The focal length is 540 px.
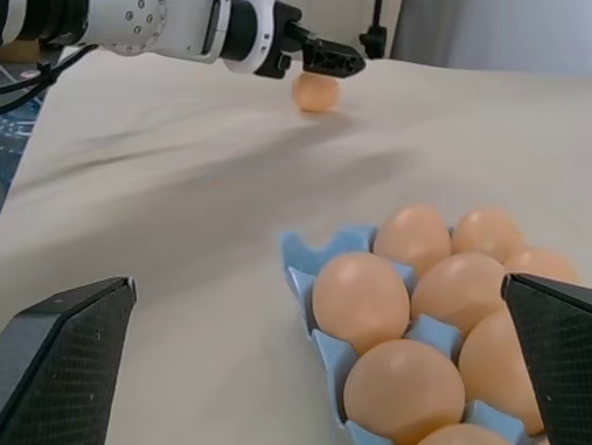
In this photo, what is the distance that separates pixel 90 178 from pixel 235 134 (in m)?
0.146

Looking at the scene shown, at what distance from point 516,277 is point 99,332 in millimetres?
77

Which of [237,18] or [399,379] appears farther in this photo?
[237,18]

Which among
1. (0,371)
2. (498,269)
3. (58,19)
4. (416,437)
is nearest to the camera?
(0,371)

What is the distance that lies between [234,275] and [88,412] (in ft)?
0.784

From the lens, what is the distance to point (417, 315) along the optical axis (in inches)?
9.51

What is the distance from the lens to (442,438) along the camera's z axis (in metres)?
0.163

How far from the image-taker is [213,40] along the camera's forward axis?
0.417 metres

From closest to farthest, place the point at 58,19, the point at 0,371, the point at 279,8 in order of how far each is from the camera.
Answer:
the point at 0,371
the point at 58,19
the point at 279,8

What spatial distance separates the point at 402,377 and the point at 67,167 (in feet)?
1.084

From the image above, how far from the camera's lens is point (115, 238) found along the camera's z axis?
1.116 ft

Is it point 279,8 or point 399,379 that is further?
point 279,8

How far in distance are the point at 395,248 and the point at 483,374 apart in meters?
0.090

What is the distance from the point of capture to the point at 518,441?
182 mm

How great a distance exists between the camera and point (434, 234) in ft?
0.916

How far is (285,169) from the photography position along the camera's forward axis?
0.449 m

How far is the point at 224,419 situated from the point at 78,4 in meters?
0.260

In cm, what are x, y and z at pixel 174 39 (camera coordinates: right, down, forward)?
(-8.9, -13.3, 39.9)

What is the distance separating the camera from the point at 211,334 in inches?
10.62

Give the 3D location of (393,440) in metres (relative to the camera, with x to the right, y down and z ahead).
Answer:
(0.033, 0.073, 0.178)

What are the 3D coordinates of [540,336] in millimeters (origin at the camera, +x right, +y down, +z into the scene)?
(41, 19, 90)

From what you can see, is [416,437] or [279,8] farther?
[279,8]

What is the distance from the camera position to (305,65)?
490mm
